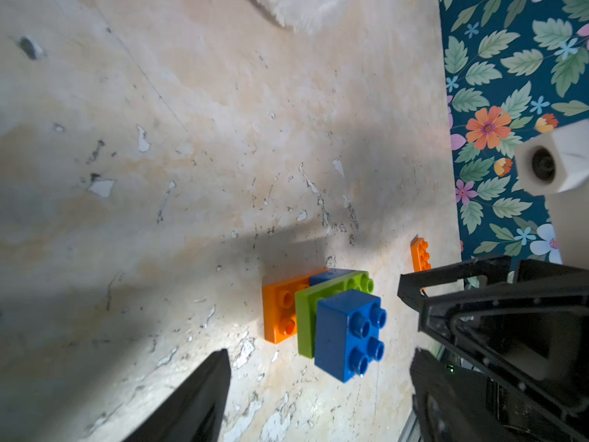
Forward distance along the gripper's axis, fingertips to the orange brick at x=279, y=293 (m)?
0.054m more.
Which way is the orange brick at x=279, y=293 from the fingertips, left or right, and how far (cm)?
Maybe 2.8cm to the left.
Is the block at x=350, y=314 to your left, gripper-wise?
no
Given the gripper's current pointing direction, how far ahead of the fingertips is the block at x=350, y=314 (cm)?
Roughly 2.4cm ahead of the tips.
